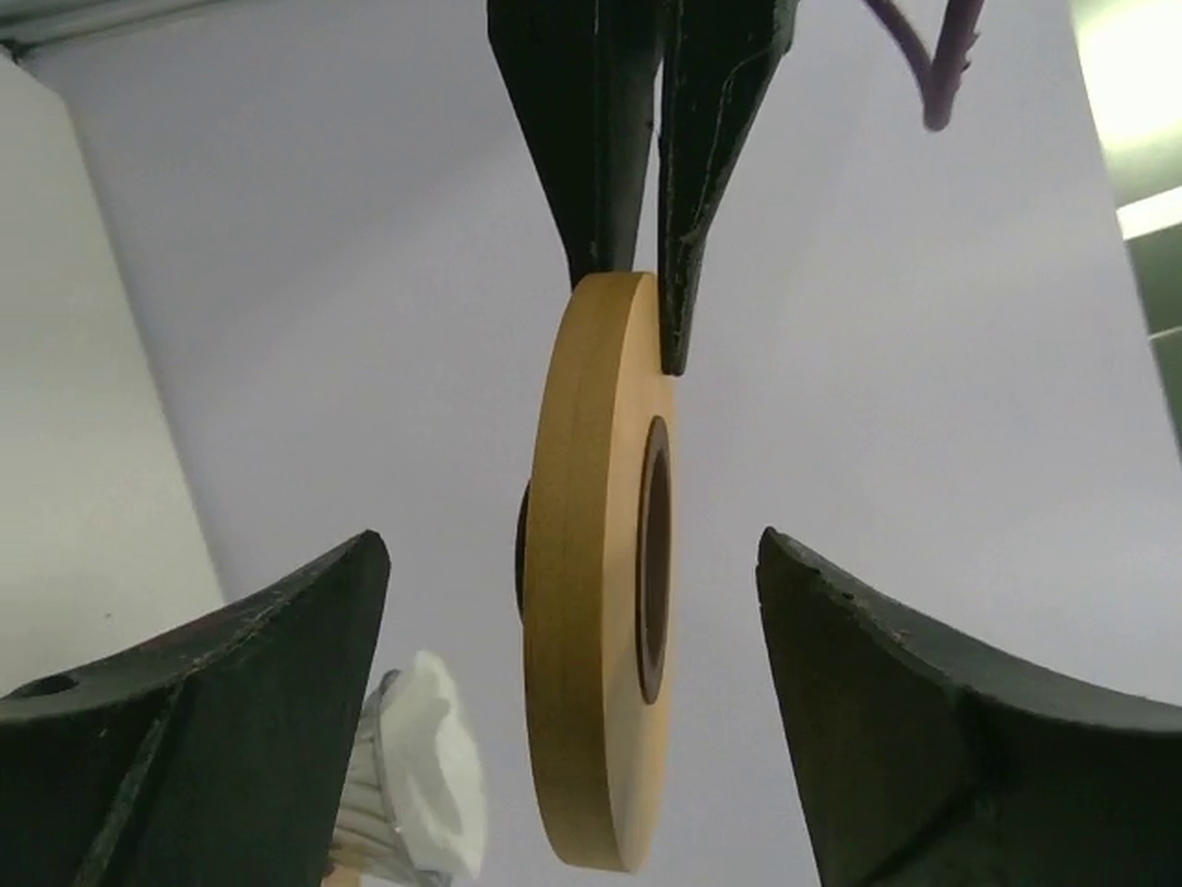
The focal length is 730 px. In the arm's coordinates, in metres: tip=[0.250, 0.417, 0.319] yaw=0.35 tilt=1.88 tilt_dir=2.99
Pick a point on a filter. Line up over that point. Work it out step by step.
Filter: at (427, 786)
Where the gripper would land: left of the image
Gap right in the image: about 0.062 m
Gap up in the image: about 0.211 m
Image right, in the arm's axes = (cos(yaw), sin(yaw)) = (cos(0.35), sin(0.35)) = (0.939, 0.343)
Image up, in the arm's axes = (-sin(yaw), cos(yaw)) = (-0.343, 0.939)
Move = gap right * image right + gap up * image up = 0.062 * (0.939, 0.343) + 0.211 * (-0.343, 0.939) = (-0.014, 0.219) m
Target = tip + move = (0.250, 0.417) + (-0.014, 0.219) = (0.236, 0.636) m
Distance to move = sqrt((-0.014)^2 + 0.219^2) = 0.219 m
Lined up before moving (within 0.02 m)? 0.219 >= 0.02, so no
